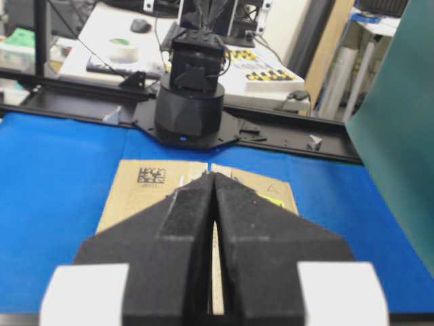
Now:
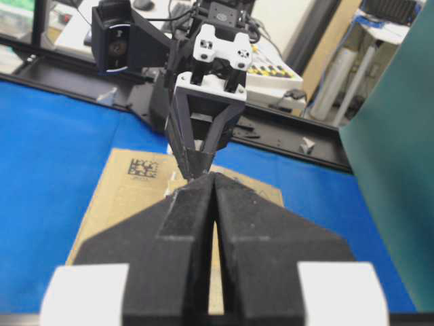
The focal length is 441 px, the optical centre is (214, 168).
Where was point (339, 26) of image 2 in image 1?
[336, 26]
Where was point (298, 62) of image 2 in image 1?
[300, 65]
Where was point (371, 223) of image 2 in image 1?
[387, 210]
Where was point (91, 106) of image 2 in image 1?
[98, 126]
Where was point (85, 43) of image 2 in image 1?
[87, 70]
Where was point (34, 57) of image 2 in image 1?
[40, 87]
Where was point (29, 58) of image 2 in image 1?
[35, 89]
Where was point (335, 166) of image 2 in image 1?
[345, 159]
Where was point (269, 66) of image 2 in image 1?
[269, 72]
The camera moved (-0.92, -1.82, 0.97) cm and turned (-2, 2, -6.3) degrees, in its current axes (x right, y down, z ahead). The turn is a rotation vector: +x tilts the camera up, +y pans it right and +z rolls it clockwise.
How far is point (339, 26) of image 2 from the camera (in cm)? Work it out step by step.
Same point in image 1: (336, 26)
Lens distortion: small
Without the rotation = (336, 26) rotated by (2, -2, 6.3) degrees = (337, 24)
Parallax in x = 337 - 339 = -2 px, too small to triangulate
Depth ≈ 259.3 cm
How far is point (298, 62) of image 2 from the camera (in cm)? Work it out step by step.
Same point in image 1: (300, 65)
Lens distortion: small
Without the rotation = (300, 65) rotated by (2, -2, 6.3) degrees = (296, 59)
Parallax in y = 59 - 62 = -3 px, too small to triangulate
Depth ≈ 271.3 cm
